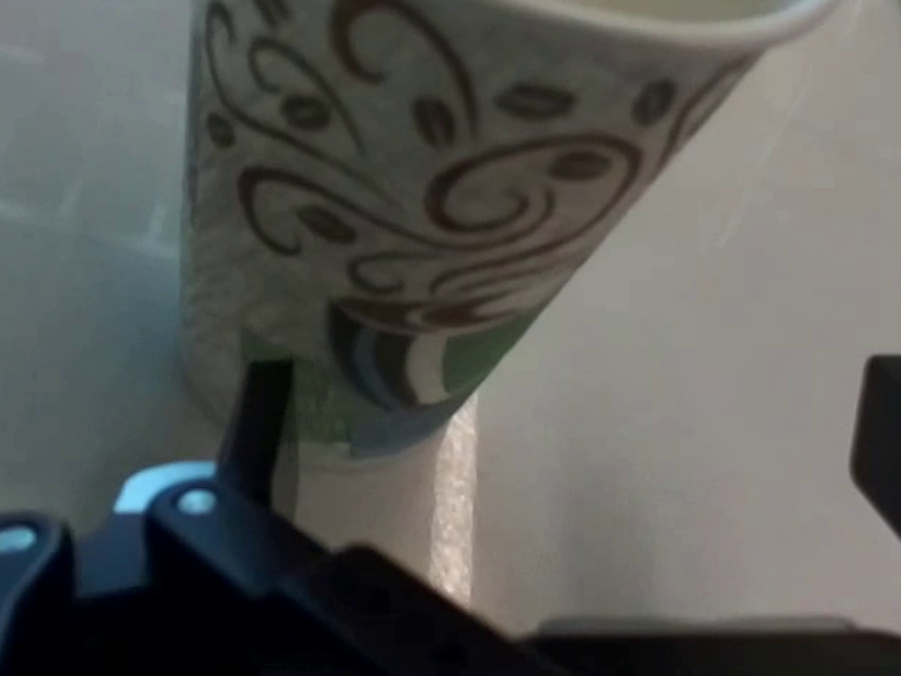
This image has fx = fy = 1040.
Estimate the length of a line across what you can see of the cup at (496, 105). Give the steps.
True size ≈ 7.2 cm
Edges: (190, 107), (719, 105)
Apparent size = √((719 - 190)² + (107 - 105)²) = 529 px
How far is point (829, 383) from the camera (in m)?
0.253
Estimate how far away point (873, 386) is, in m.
0.155
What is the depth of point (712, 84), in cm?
11.7
